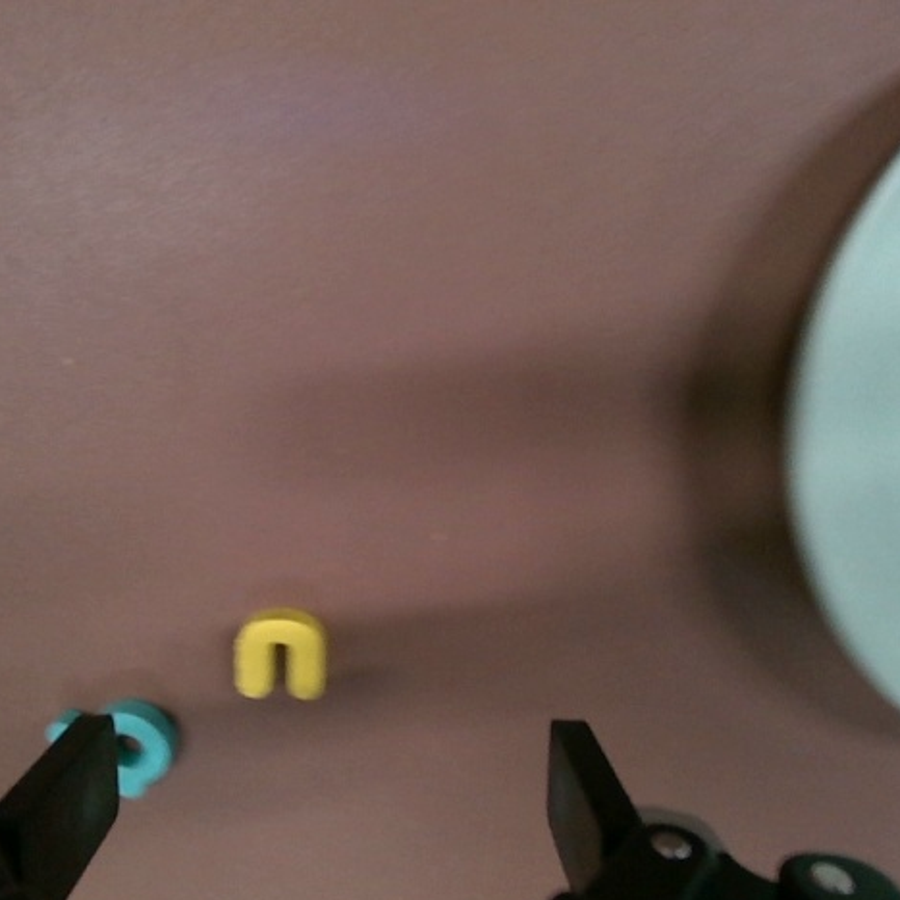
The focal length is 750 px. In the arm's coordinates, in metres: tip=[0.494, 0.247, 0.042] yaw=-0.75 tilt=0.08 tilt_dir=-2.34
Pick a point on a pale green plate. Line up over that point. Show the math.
Pale green plate: pixel (895, 405)
Where the gripper would land: (348, 641)
Error right in the picture ~ 0.145 m
Error up in the picture ~ 0.066 m
Picture right, in the arm's axes = (cos(yaw), sin(yaw)) = (cos(-0.75), sin(-0.75)) = (0.732, -0.682)
Picture up, in the arm's axes = (-sin(yaw), cos(yaw)) = (0.682, 0.732)
Move = error right * picture right + error up * picture up = 0.145 * (0.732, -0.682) + 0.066 * (0.682, 0.732) = (0.151, -0.051) m
New position = tip + move = (0.494, 0.247) + (0.151, -0.051) = (0.645, 0.196) m
Length of the move = sqrt(0.151**2 + (-0.051)**2) = 0.159 m
Already lined up (within 0.02 m)? 0.159 >= 0.02, so no
